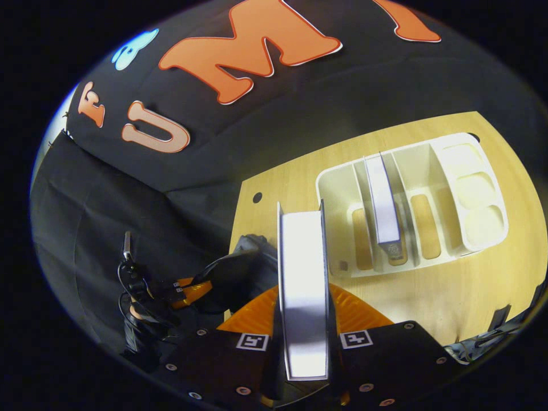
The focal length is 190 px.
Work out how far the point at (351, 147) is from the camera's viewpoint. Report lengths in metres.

0.589 metres

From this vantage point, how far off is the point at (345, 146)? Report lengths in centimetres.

61.2 centimetres

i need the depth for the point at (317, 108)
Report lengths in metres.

0.465 metres

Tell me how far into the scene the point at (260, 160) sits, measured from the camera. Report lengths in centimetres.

76.5 centimetres

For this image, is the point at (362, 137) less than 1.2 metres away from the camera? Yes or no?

yes

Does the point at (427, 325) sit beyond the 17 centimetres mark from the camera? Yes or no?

yes

